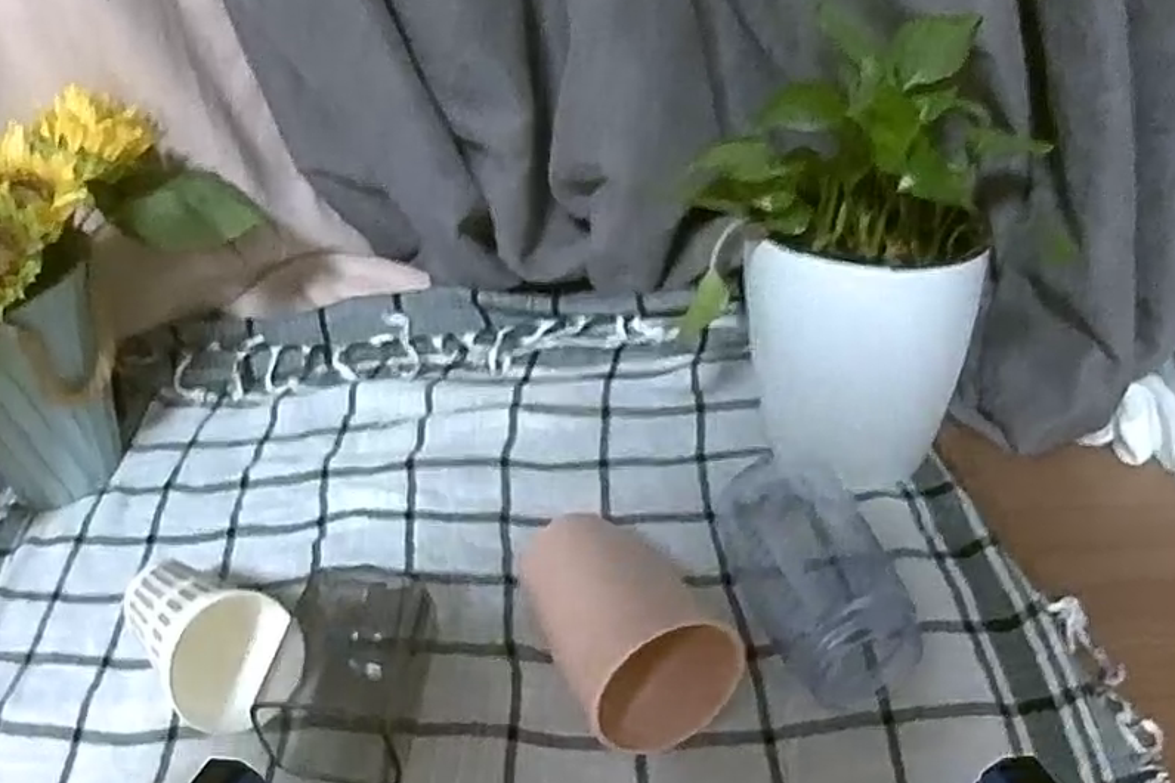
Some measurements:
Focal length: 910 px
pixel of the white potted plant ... (857, 356)
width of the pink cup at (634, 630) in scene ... 6.8 centimetres.
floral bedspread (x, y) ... Can't see any floral bedspread.
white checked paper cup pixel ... (212, 634)
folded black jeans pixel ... Not in frame.
